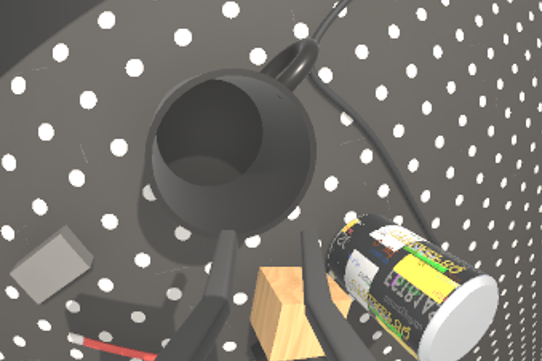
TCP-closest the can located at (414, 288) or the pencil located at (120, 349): the can
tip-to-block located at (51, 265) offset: 14 centimetres left, 7 centimetres down, 4 centimetres forward
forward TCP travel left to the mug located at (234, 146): 11 centimetres
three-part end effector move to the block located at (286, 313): 1 centimetre right, 11 centimetres down, 4 centimetres forward
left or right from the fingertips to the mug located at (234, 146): left
